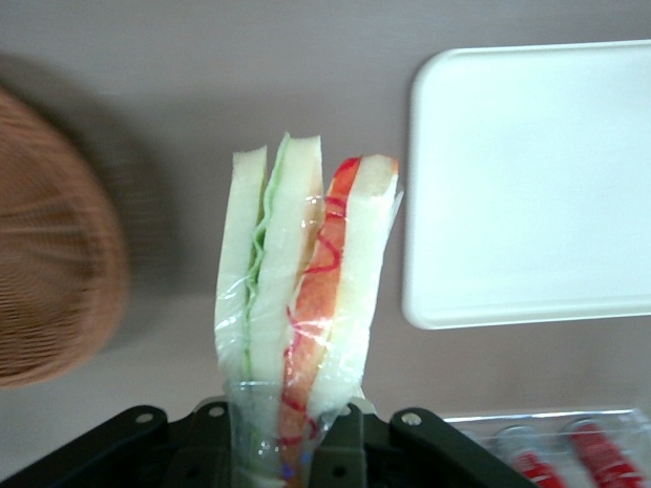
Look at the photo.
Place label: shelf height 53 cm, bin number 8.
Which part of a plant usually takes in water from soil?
The roots
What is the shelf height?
The shelf height is 53 cm.
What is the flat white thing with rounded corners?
It is a white tray.
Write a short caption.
A gripper holds wrapped sandwiches above a table with a wicker basket and a white tray.
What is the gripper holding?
Sandwiches in clear plastic wrap
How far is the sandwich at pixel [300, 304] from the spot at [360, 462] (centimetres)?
4.2
